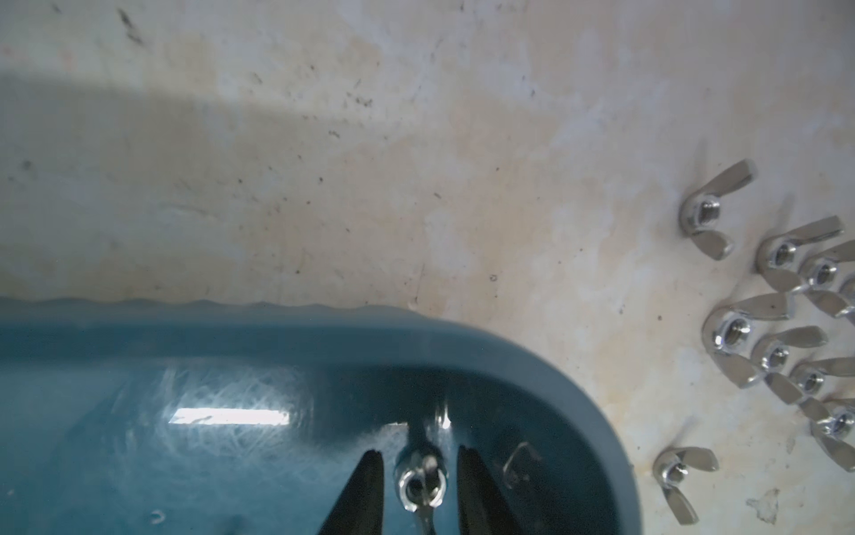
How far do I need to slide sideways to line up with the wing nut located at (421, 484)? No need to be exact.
left by 5 millimetres

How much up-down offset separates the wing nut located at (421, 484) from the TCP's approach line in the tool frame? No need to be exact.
down by 22 millimetres

